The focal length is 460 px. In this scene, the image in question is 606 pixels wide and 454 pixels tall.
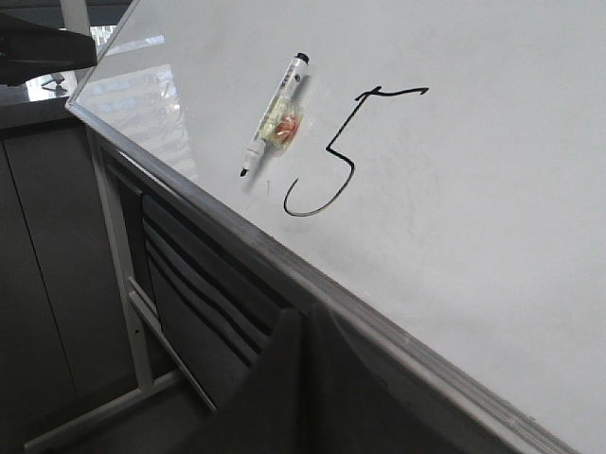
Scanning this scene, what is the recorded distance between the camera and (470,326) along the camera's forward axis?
28.2cm

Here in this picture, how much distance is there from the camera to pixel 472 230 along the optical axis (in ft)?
1.00

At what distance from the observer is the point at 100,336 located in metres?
1.14

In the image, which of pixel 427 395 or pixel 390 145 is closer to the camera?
pixel 427 395

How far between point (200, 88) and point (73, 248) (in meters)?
0.61

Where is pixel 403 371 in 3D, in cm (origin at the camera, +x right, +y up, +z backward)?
(6.1, -9.6, -29.1)

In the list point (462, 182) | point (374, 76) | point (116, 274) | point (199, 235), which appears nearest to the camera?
point (462, 182)

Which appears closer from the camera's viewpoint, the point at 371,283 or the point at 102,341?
the point at 371,283

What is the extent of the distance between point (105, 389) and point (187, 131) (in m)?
0.92

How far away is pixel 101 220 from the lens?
1.02 m

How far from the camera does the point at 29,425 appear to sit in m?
1.14

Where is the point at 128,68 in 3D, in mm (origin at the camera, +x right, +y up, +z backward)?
(-286, 238, -749)

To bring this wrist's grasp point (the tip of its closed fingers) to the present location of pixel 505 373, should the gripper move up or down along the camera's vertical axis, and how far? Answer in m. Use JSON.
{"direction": "down", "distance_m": 0.055}

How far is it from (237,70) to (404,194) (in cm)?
30.3

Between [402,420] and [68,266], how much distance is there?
1.10m

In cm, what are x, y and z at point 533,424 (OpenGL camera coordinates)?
(11.7, -10.7, -24.2)

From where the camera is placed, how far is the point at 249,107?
0.51 m

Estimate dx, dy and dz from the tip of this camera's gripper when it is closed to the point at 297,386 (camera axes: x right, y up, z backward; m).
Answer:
(-0.002, 0.002, 0.036)

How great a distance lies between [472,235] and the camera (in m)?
0.30

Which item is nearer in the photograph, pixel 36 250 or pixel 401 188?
pixel 401 188

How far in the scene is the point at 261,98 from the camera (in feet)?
1.65

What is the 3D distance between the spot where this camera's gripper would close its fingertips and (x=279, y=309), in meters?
0.37

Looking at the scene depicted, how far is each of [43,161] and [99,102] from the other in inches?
9.60

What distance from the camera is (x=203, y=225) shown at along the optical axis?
0.50 metres

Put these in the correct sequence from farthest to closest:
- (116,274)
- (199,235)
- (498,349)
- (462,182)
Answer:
1. (116,274)
2. (199,235)
3. (462,182)
4. (498,349)

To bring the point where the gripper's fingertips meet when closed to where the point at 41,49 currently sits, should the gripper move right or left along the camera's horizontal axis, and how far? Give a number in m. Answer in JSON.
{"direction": "left", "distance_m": 0.207}

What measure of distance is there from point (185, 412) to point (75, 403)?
10.99 inches
